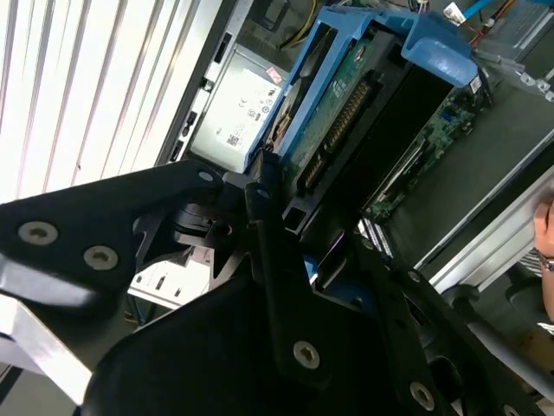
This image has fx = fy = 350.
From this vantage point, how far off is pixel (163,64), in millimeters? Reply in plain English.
Close to 466 mm.

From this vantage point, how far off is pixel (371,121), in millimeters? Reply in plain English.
Close to 111 mm.

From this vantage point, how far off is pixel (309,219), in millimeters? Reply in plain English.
Close to 128 mm.

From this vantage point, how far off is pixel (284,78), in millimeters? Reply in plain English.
Close to 322 mm.

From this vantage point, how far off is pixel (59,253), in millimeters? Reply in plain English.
Close to 65 mm.

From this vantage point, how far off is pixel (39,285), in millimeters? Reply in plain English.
Close to 62 mm.

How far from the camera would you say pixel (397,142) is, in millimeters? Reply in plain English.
It's roughly 113 mm from the lens.

